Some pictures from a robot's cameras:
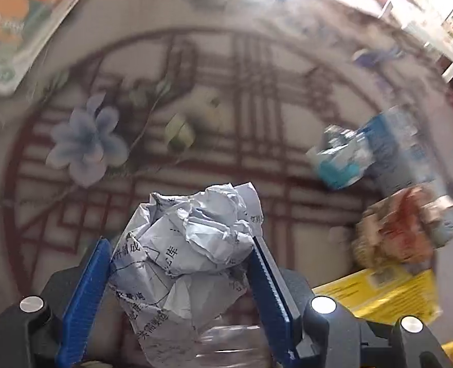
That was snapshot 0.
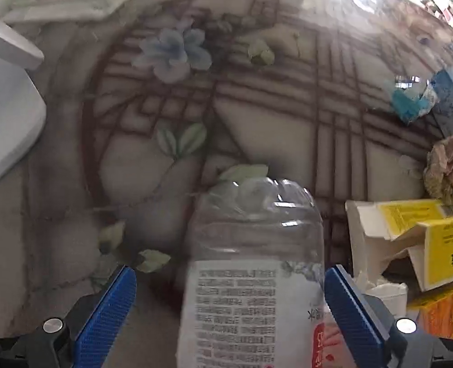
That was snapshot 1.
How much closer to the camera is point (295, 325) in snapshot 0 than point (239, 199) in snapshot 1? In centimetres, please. 4.4 cm.
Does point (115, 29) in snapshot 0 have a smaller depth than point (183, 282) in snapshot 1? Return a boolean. False
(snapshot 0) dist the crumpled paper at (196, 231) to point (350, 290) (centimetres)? 17.5 cm.
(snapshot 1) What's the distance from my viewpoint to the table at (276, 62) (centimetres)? 23.5 cm.
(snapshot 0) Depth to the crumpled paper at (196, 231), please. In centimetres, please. 10.9 cm.
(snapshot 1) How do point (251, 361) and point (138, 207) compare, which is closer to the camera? Point (251, 361).
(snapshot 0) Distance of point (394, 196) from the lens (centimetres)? 24.0 cm.
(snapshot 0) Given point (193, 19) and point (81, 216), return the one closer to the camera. Point (81, 216).
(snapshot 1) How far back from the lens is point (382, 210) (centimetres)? 16.6 cm.
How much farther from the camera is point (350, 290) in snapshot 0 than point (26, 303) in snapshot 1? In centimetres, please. 9.8 cm.
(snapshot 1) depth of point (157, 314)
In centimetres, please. 14.0 cm.
